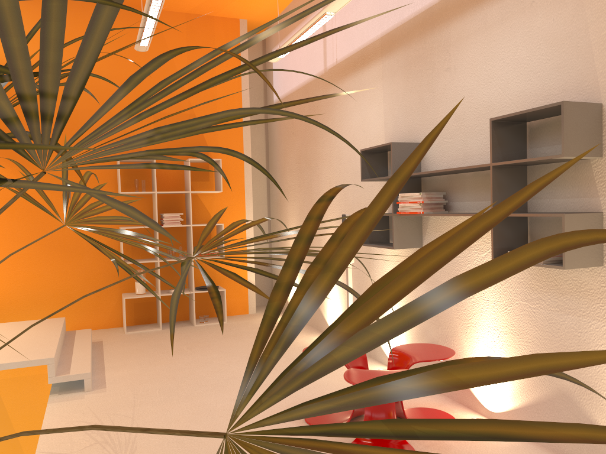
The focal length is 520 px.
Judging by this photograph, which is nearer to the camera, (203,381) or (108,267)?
(203,381)

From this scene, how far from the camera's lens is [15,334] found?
4761 mm

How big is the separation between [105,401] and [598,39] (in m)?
3.85

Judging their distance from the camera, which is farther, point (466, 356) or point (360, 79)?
point (360, 79)

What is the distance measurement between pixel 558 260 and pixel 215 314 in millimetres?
4875

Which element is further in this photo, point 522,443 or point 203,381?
point 203,381

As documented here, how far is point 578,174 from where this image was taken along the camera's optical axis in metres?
2.67

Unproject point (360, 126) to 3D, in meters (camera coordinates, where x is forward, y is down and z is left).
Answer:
(4.79, -0.92, -0.53)

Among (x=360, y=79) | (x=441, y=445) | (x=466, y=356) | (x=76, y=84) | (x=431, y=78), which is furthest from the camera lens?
(x=360, y=79)

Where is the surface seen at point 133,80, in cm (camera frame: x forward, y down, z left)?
(73, -20, 24)

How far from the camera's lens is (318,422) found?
10.9ft

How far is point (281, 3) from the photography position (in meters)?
6.33

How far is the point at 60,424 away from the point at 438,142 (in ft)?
10.5

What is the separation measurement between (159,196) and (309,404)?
6.10 m

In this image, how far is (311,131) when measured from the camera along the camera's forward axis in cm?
586

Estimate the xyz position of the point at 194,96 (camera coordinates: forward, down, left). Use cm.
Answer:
(660, -165, 136)

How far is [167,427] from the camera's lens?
132 inches

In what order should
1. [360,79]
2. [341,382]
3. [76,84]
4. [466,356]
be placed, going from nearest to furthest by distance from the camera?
1. [76,84]
2. [466,356]
3. [341,382]
4. [360,79]

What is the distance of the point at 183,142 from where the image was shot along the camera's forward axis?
21.5ft

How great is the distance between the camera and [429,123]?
3.82 metres

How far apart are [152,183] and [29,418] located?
3027 mm

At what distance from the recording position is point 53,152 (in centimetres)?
602

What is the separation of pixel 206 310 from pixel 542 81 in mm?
4984
